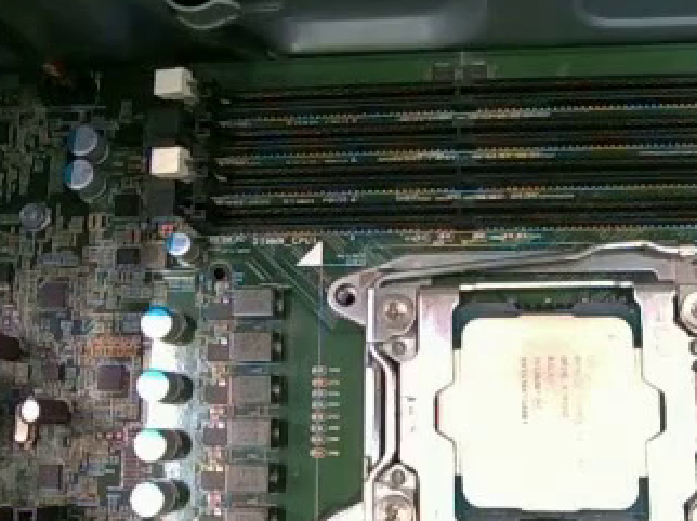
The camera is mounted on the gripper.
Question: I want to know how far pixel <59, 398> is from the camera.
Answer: It's about 214 millimetres away.

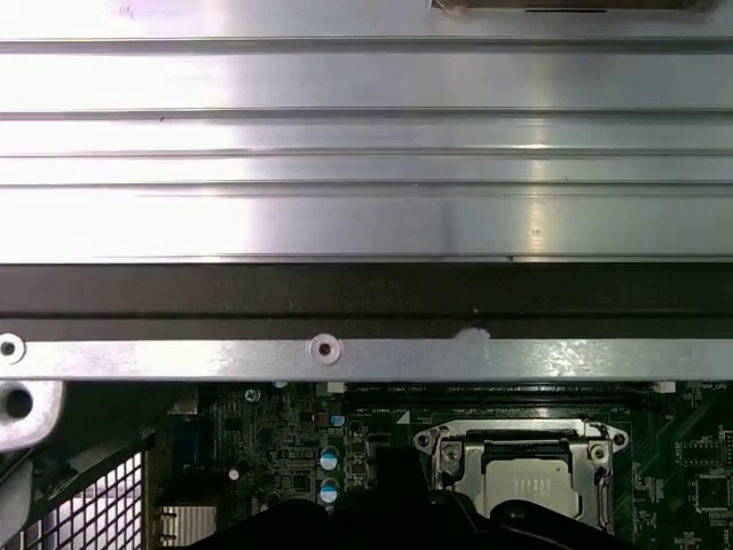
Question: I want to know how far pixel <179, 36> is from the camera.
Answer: It's about 248 millimetres away.

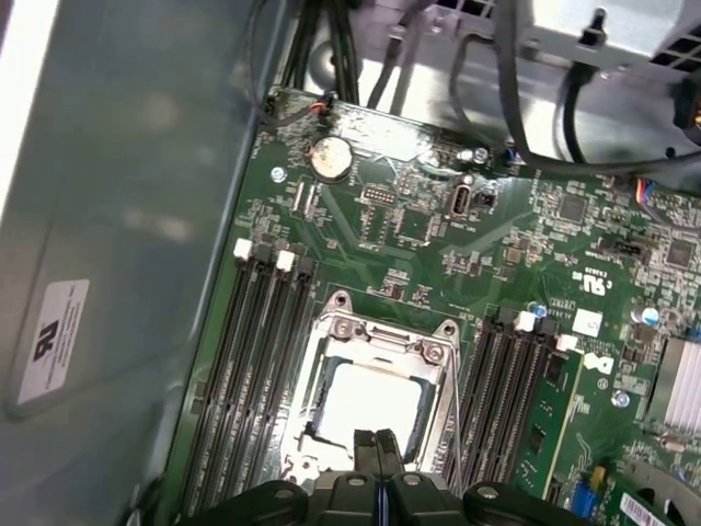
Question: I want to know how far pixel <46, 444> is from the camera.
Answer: It's about 116 millimetres away.

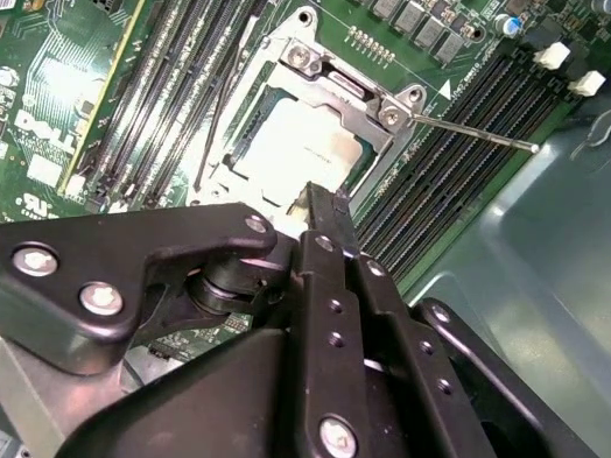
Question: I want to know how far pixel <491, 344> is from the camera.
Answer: It's about 184 millimetres away.

